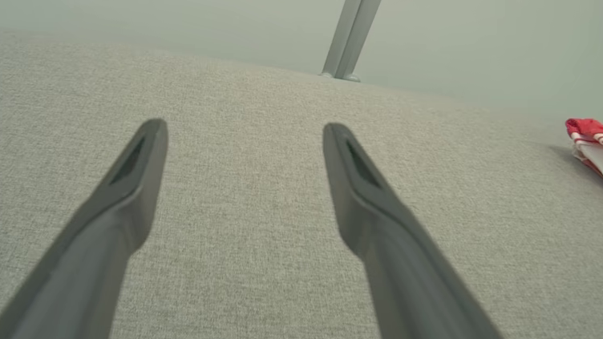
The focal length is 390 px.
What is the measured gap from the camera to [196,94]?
359mm

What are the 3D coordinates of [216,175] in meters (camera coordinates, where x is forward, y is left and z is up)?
(0.282, 0.062, -0.005)

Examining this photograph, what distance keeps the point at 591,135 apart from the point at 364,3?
0.431m

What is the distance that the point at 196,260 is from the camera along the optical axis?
0.754 ft

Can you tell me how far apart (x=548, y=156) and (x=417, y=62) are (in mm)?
423

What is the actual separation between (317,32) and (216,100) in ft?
1.454

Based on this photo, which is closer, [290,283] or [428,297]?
[428,297]

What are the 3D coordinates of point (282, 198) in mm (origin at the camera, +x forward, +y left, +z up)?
(286, 14, -20)

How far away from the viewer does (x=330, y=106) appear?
414 mm

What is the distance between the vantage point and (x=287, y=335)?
0.716 ft

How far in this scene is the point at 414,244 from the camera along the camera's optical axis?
76 millimetres

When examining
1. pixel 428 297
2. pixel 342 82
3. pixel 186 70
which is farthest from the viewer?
pixel 342 82

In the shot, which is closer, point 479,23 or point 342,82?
point 342,82

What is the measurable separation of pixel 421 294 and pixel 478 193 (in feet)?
1.033

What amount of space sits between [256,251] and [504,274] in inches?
6.62

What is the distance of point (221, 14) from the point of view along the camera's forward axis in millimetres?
678

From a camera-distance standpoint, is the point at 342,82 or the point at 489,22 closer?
the point at 342,82

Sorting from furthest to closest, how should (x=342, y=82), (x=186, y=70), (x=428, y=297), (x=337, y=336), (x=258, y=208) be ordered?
1. (x=342, y=82)
2. (x=186, y=70)
3. (x=258, y=208)
4. (x=337, y=336)
5. (x=428, y=297)

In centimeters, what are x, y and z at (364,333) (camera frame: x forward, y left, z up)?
(23.2, -3.2, -8.7)

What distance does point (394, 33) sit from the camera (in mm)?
774

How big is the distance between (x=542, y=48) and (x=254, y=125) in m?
0.769

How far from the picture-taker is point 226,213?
26.0 centimetres

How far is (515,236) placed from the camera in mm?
329
